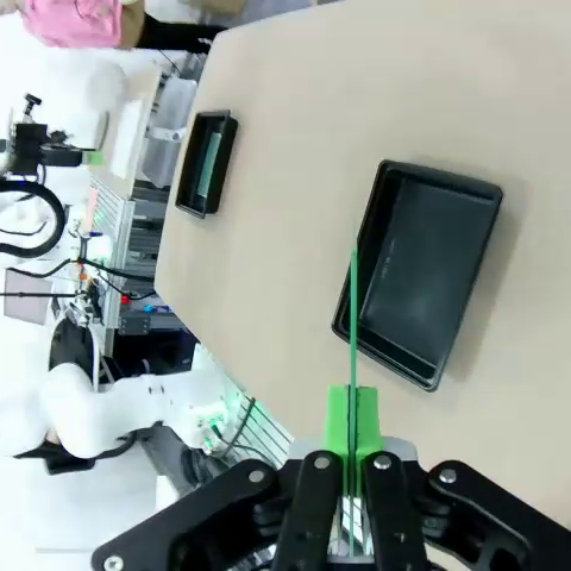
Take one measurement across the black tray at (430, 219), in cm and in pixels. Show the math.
True size ~ 18.8 cm
Edge pixels: (381, 362), (444, 172)
Size in the image = sqrt((444 - 381)**2 + (362 - 172)**2) = 200 px
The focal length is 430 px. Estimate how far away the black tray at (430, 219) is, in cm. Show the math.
Depth = focal length * true size / size in the image = 430 * 18.8 / 200 = 40.4 cm
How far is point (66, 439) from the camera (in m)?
0.66
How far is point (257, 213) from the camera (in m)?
0.62
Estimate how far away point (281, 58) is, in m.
0.60
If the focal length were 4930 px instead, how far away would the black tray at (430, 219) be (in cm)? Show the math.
Depth = focal length * true size / size in the image = 4930 * 18.8 / 200 = 463.4 cm
